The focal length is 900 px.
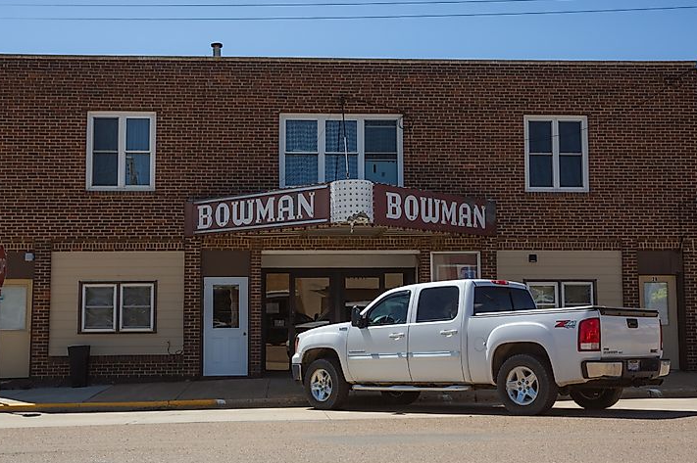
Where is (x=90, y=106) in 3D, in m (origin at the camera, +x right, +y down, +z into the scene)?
(-5.44, -2.65, 18.97)

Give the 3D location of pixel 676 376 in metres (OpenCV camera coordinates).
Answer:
(6.70, 2.96, 18.40)

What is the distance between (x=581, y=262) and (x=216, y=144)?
27.1 ft

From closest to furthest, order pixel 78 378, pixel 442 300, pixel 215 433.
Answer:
pixel 215 433 → pixel 442 300 → pixel 78 378

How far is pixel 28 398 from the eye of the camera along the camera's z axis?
16.3 metres

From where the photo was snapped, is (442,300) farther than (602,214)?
No

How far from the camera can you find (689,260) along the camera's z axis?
19566mm

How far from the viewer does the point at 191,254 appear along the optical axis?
1878 cm

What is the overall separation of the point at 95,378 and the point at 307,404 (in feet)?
17.9

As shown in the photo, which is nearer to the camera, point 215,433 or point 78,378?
point 215,433

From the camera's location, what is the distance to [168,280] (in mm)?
18779

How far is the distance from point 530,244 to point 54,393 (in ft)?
33.4

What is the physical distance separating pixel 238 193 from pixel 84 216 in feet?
10.6

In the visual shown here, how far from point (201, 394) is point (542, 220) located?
8.23m

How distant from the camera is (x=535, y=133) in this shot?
1984cm

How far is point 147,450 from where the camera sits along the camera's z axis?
9378 mm

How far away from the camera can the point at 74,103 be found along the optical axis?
18969mm

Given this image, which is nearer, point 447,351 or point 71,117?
point 447,351

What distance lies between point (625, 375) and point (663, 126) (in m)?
9.77

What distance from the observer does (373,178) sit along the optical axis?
63.6ft

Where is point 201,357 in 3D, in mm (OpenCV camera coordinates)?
(-3072, 2642, 18748)

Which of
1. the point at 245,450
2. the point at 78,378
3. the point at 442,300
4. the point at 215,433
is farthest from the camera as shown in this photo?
the point at 78,378

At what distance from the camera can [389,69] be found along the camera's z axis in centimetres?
1953
